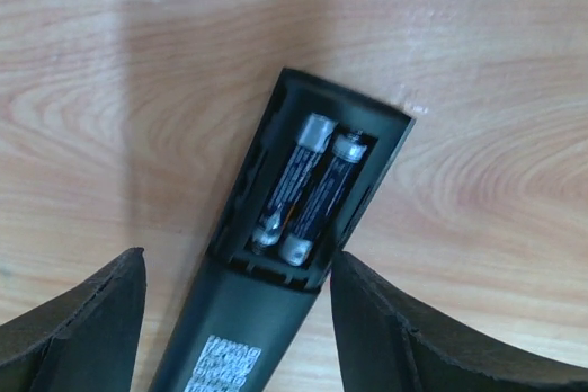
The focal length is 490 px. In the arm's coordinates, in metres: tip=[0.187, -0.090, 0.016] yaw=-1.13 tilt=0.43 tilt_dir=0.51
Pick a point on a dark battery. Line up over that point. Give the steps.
Dark battery: at (304, 229)
Going straight down, the gripper lands at: (237, 257)
Error right in the image ≈ 0.020 m
Error up in the image ≈ 0.010 m
Image right, in the arm's axes = (cos(yaw), sin(yaw)) = (cos(-1.13), sin(-1.13)) = (0.427, -0.904)
Image up, in the arm's axes = (-sin(yaw), cos(yaw)) = (0.904, 0.427)
Move = error right × image right + error up × image up = 0.020 × (0.427, -0.904) + 0.010 × (0.904, 0.427) = (0.018, -0.014) m
Target = tip + move = (0.187, -0.090) + (0.018, -0.014) = (0.205, -0.104) m
Distance to move = √(0.018² + (-0.014)²) = 0.023 m
Lined up already (within 0.02 m)? 0.023 ≥ 0.02, so no
